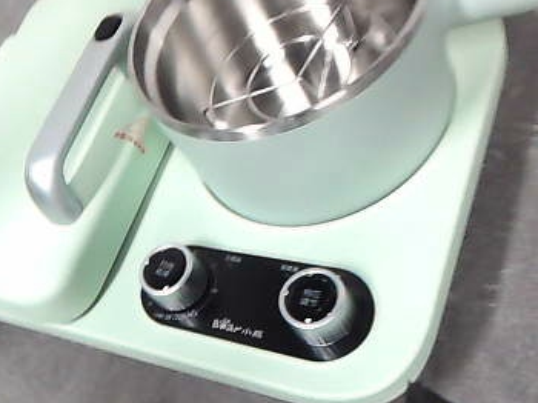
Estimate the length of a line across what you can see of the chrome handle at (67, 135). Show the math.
Physical size ≈ 12.1 cm
Endpoints: (46, 215), (97, 27)
Apparent size = √((97 − 46)² + (215 − 27)²) = 195 px
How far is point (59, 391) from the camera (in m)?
0.458
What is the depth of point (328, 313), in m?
0.323
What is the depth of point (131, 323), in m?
0.390
